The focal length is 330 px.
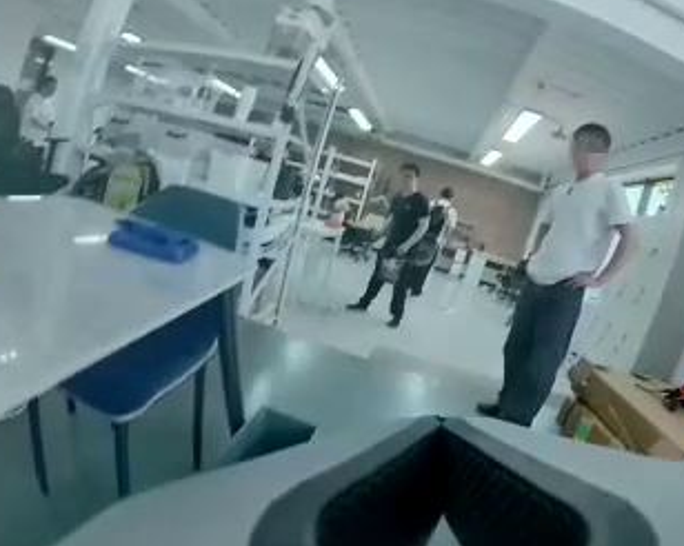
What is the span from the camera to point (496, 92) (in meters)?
3.073

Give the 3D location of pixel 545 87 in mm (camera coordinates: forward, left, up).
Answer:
(2497, -1839, 1787)

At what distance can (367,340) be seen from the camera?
2.772 m

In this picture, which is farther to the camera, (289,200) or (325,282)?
(325,282)

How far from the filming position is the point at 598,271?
3.672ft

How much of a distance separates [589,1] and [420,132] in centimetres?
352.8

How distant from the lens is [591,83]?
2.068m

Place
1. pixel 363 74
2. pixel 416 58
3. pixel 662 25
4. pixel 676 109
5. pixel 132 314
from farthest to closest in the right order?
pixel 363 74 > pixel 416 58 > pixel 676 109 > pixel 662 25 > pixel 132 314

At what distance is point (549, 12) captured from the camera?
1319 mm

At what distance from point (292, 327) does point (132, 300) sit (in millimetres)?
2350

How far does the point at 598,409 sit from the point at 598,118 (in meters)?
3.079

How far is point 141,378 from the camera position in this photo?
730 millimetres

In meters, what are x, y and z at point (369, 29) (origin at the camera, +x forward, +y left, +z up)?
(2.839, -0.156, 2.367)

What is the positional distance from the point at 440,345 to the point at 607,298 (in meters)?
1.625

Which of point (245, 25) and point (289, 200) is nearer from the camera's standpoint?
point (289, 200)

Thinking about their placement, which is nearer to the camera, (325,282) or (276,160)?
(276,160)

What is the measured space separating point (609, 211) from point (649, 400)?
2.671 feet

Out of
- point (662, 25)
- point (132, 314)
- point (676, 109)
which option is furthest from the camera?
point (676, 109)

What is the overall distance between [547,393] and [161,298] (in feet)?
4.801

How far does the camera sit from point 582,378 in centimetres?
116.8

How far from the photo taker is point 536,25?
178.6cm

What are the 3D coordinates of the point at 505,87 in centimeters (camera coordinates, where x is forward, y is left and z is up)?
(289.8, -161.4, 196.0)

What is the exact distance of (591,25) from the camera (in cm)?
124.0
